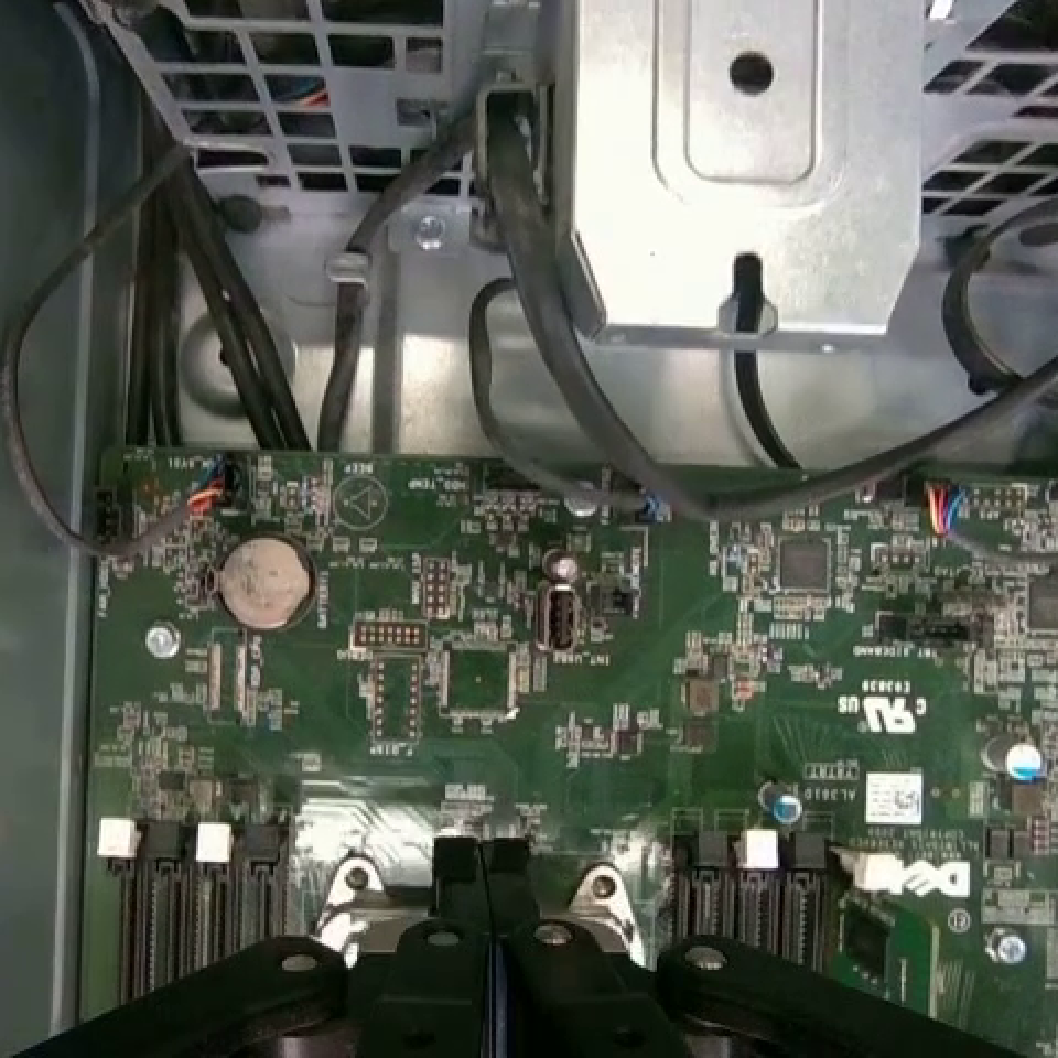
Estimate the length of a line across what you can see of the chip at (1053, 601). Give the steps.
Physical span ≈ 1.3 cm
Edges: (1053, 576), (1053, 631)
Apparent span = 631 - 576 = 55 px
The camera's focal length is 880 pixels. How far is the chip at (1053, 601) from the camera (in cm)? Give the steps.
Depth = focal length * physical span / apparent span = 880 * 1.3 / 55 = 20.8 cm
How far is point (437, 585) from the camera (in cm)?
20.0
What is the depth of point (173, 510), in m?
0.183
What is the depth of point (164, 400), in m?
0.213
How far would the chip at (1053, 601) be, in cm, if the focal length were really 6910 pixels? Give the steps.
Depth = focal length * physical span / apparent span = 6910 * 1.3 / 55 = 163.3 cm
